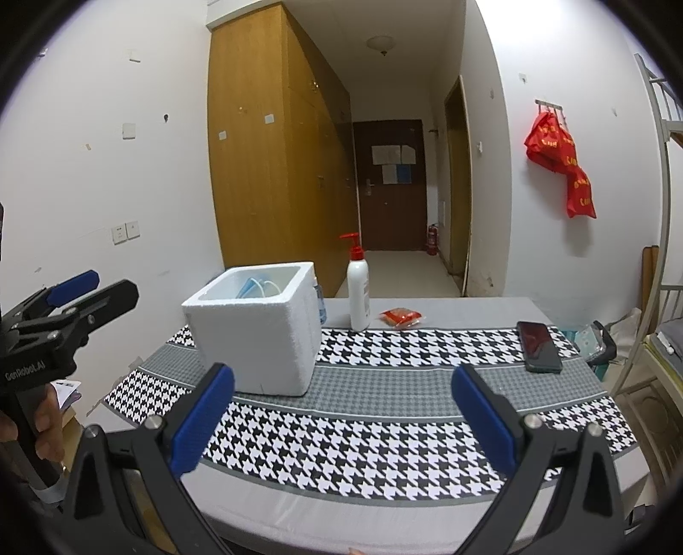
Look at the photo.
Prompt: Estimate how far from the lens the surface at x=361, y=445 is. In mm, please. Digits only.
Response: 287

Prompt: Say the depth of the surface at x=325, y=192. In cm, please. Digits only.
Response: 224.3

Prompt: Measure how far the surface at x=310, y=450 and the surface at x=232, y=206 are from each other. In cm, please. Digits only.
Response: 166.5

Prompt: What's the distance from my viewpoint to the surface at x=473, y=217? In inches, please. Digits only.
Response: 75.2

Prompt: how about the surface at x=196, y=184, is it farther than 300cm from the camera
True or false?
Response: False

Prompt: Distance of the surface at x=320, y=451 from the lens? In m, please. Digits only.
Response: 0.283

